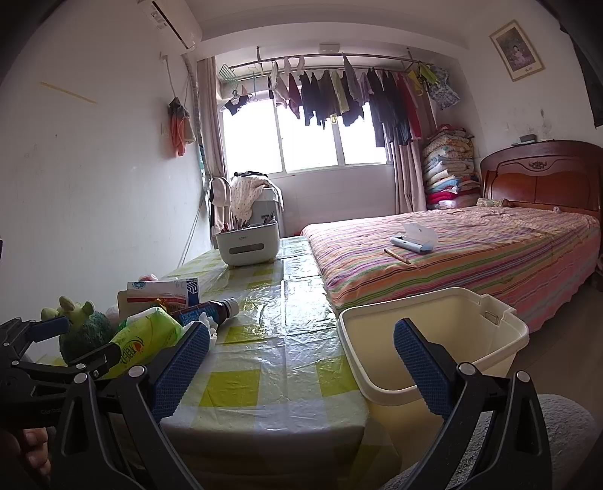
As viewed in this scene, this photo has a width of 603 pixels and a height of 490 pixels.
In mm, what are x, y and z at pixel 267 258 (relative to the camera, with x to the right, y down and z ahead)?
(-107, 6, 720)

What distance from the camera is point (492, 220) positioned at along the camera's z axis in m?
0.918

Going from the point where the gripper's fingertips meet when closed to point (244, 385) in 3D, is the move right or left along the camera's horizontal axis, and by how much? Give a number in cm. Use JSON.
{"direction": "left", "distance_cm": 5.6}

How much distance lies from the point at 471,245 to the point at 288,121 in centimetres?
288.5

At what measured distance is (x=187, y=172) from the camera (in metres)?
1.485

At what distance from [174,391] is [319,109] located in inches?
107.62

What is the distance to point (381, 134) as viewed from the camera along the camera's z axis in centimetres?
242.4

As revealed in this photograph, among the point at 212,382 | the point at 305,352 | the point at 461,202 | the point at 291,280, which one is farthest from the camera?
the point at 461,202

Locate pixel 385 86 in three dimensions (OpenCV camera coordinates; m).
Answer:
(0.990, -2.021, 2.076)

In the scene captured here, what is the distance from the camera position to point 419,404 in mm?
139

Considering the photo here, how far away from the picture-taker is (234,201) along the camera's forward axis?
7.364 ft

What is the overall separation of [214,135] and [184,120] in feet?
1.896

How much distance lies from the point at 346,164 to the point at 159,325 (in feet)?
10.155

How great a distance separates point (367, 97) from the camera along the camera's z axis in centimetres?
211.3

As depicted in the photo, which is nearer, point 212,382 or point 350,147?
point 212,382

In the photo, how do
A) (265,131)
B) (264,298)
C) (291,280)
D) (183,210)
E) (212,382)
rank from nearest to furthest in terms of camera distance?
1. (212,382)
2. (264,298)
3. (291,280)
4. (183,210)
5. (265,131)

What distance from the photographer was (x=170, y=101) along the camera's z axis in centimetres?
114.0

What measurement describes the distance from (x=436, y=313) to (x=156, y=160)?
1.427 metres

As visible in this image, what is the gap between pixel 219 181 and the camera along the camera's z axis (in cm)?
182.5

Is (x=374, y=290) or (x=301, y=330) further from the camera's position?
(x=374, y=290)

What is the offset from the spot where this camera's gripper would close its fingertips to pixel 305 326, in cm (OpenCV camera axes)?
(0.3, 5.7, 17.0)

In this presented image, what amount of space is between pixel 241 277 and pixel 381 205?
9.059 ft

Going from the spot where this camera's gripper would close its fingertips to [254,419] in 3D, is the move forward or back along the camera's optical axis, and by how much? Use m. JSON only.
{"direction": "forward", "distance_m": 0.020}

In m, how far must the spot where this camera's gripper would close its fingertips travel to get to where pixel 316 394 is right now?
0.092

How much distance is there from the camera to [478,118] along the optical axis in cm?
172.7

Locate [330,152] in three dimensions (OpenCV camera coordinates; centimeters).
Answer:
(37.9, -138.6, 286.7)

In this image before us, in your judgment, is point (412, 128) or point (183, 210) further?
point (412, 128)
